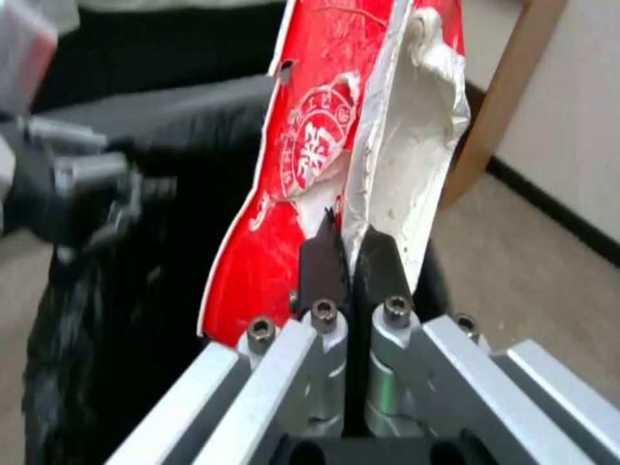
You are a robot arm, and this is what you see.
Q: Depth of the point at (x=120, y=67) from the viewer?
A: Approximately 23.5 in.
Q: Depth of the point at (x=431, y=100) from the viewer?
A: Approximately 5.5 in.
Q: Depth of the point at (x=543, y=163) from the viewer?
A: Approximately 39.1 in.
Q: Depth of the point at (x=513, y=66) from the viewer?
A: Approximately 31.4 in.
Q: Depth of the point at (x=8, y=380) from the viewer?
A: Approximately 19.0 in.
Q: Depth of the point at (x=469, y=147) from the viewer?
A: Approximately 33.9 in.
